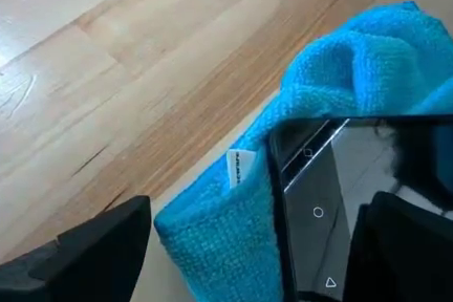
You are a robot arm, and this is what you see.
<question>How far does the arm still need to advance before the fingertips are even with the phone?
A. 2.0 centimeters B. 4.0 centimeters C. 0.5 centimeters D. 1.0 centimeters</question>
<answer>A.</answer>
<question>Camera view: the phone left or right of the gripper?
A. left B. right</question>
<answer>B.</answer>
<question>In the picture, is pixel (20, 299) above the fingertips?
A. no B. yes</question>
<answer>A.</answer>
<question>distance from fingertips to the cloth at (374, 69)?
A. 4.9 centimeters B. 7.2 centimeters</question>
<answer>B.</answer>
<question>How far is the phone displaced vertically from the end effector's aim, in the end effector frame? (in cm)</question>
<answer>Up 1.1 centimeters</answer>
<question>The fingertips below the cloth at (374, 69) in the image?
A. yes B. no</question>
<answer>A.</answer>
